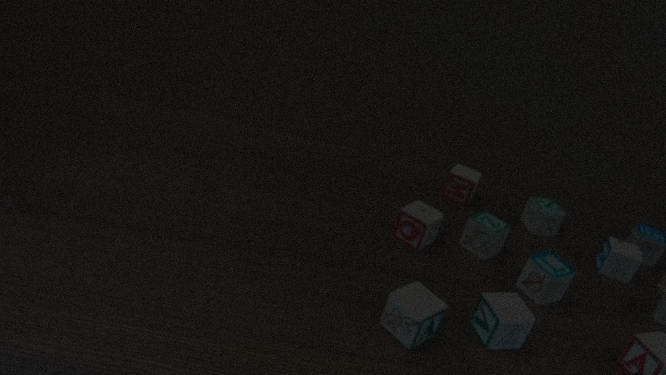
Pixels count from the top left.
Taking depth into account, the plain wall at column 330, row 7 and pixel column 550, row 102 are 26.3 centimetres apart.
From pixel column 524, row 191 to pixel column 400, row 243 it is 24.1 centimetres.
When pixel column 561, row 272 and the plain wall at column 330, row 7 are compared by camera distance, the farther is the plain wall at column 330, row 7.
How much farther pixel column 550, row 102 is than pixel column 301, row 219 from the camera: 11.7 centimetres.
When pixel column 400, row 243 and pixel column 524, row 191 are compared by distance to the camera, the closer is pixel column 400, row 243.
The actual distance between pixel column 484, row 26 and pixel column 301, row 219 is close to 28.3 centimetres.
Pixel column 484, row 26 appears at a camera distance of 54.9 centimetres.
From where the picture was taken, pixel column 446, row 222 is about 51.2 centimetres away.
